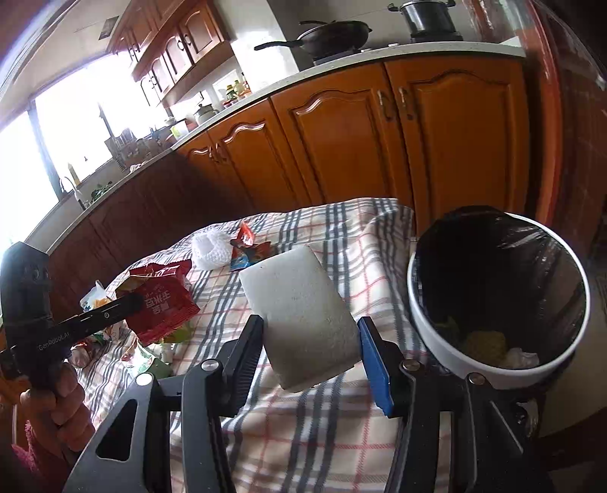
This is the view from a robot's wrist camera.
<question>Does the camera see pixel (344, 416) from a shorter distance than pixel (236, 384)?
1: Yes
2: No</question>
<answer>2: No</answer>
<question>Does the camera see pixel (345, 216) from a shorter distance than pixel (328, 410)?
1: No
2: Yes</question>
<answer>1: No</answer>
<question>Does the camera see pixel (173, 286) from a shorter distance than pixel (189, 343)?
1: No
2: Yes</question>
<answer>2: Yes</answer>
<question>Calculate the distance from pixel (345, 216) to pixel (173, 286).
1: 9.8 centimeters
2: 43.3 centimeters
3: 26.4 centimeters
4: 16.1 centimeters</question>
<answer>3: 26.4 centimeters</answer>
